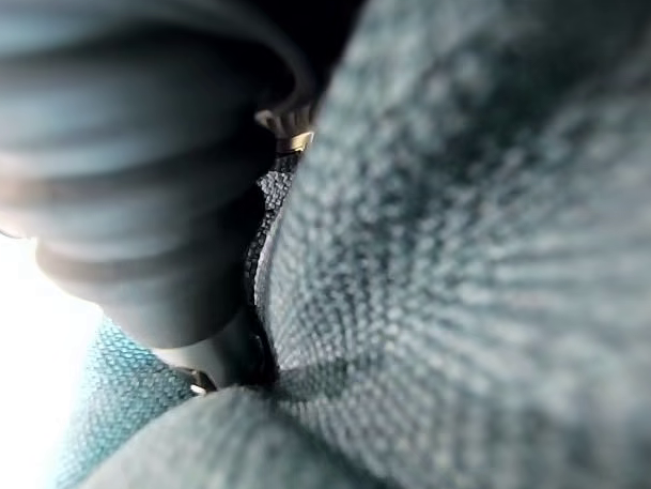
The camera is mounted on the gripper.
### How far does the camera sit from the point at x=442, y=279?
38 mm

### Give me the range from the camera to the point at x=427, y=78.
33 mm

### What's the camera's distance to the point at x=59, y=196?
44 mm

### From the camera, how far is the point at x=631, y=354?
23 mm

### What's the camera's distance to the point at x=62, y=52?
35 mm

### I want to know how far the point at x=324, y=167 is from the camera.
43 mm

